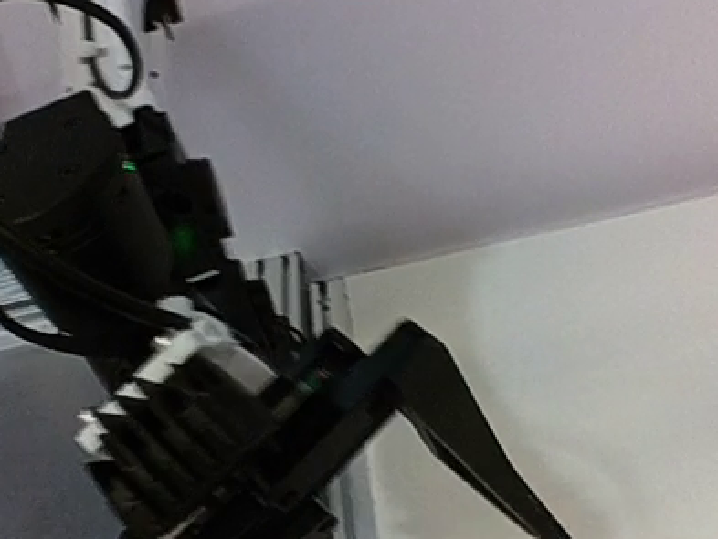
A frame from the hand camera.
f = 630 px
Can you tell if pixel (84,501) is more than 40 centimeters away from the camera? Yes.
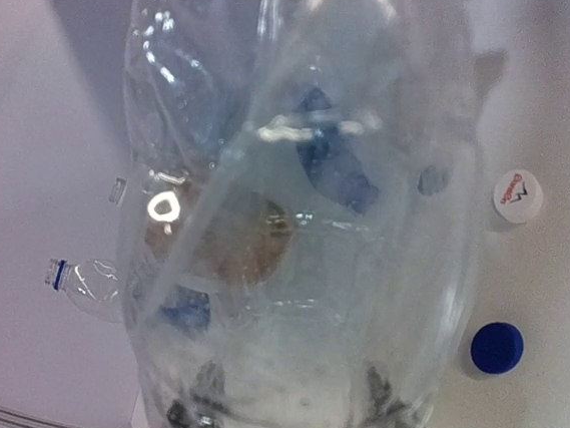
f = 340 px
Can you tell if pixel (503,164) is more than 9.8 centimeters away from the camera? Yes.
